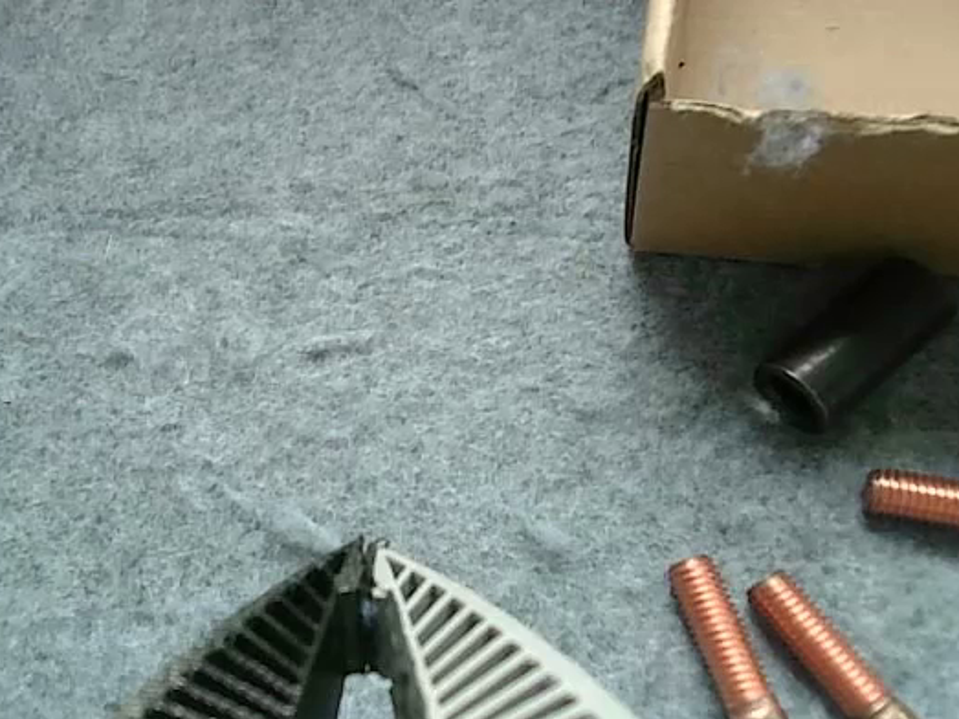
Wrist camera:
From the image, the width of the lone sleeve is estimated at 17 mm.
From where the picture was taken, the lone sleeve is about 156 mm away.
